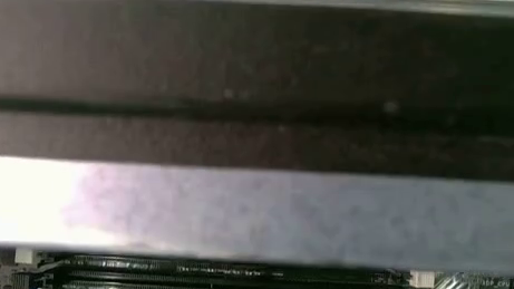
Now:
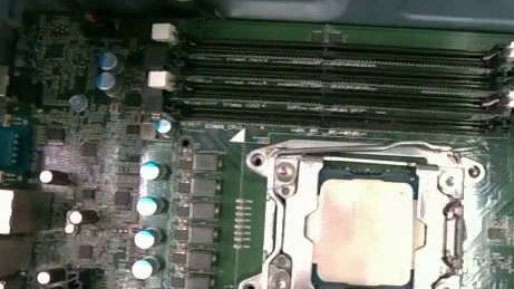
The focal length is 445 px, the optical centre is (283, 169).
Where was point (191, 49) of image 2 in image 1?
hidden
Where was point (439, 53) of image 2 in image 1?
hidden
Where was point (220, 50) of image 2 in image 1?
hidden
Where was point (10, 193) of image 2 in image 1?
out of view
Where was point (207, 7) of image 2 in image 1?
hidden
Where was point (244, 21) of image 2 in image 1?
hidden
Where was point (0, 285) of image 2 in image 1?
out of view
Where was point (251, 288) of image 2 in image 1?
out of view
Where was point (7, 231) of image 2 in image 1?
out of view
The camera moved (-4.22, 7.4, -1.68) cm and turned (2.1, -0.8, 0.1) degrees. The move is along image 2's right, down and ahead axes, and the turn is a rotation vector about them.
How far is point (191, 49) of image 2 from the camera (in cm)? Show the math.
Match in image 1: hidden, so can't triangulate
Depth by eye ≈ 19.2 cm
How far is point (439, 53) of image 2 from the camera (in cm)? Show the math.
Match in image 1: hidden, so can't triangulate
Depth by eye ≈ 19.3 cm
